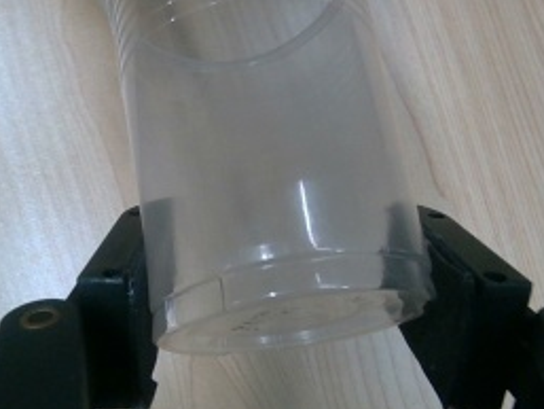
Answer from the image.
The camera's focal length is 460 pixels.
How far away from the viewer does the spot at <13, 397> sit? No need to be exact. ~5 centimeters
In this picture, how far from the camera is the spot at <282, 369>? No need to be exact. ~20 centimeters
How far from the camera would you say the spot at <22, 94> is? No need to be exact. ~18 centimeters
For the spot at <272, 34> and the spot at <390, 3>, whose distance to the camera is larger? the spot at <390, 3>
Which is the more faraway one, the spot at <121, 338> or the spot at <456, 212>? the spot at <456, 212>
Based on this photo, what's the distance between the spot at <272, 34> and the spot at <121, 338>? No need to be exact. ~5 centimeters
